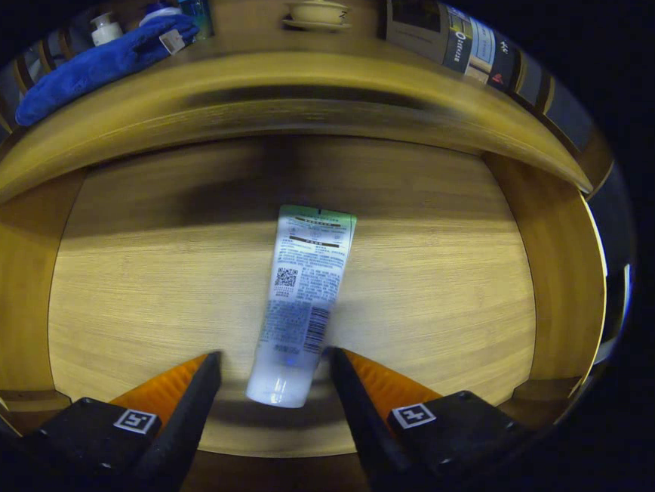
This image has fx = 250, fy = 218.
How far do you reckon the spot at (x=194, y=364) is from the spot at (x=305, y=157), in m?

Roughly 0.197m.

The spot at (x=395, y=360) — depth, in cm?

The camera is 15.9cm from the spot at (x=395, y=360).

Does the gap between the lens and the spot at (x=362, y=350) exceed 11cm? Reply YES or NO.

YES

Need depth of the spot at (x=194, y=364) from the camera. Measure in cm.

It's about 11.2cm away.

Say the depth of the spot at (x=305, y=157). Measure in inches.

Around 7.9in.

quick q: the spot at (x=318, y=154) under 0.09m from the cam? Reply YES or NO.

NO

